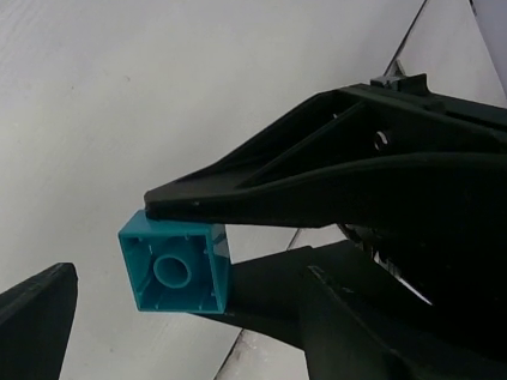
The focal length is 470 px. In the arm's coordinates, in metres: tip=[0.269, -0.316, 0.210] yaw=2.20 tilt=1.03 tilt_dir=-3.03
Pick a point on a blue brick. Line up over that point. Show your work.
Blue brick: at (177, 261)
Going straight down, the gripper lands at: (162, 270)
Gap right in the picture ≈ 0.006 m
Gap up in the picture ≈ 0.002 m
Picture right, in the arm's axes = (cos(yaw), sin(yaw)) = (cos(2.20), sin(2.20)) = (-0.589, 0.808)
Picture up, in the arm's axes = (-sin(yaw), cos(yaw)) = (-0.808, -0.589)
Move = gap right × picture right + gap up × picture up = 0.006 × (-0.589, 0.808) + 0.002 × (-0.808, -0.589) = (-0.005, 0.004) m
Target = tip + move = (0.269, -0.316) + (-0.005, 0.004) = (0.264, -0.312) m
Distance to move = √((-0.005)² + 0.004²) = 0.006 m
Lined up before moving (within 0.02 m)? 0.006 < 0.02, so yes
